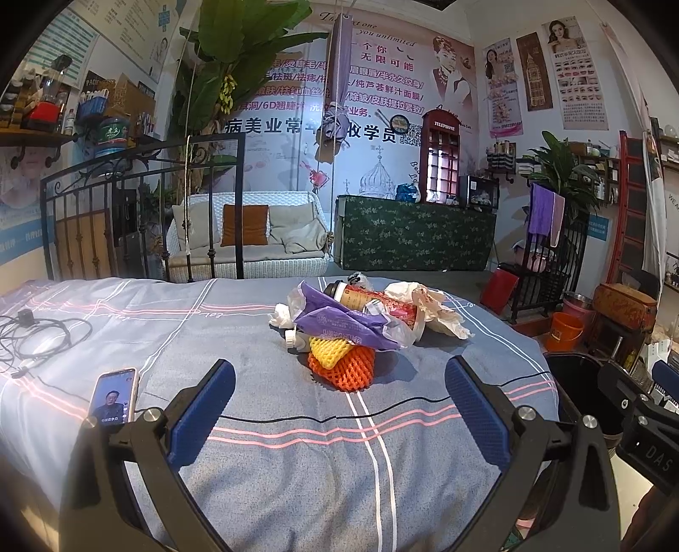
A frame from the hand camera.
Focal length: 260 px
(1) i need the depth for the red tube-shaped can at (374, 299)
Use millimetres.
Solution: 433 millimetres
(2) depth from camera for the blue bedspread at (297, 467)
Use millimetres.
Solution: 190 millimetres
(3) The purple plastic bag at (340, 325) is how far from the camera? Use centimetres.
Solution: 32.1 centimetres
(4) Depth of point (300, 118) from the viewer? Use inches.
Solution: 92.4 inches
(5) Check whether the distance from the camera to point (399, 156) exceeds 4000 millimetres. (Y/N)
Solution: N
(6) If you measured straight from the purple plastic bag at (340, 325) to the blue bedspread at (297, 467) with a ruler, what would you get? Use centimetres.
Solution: 17.8 centimetres
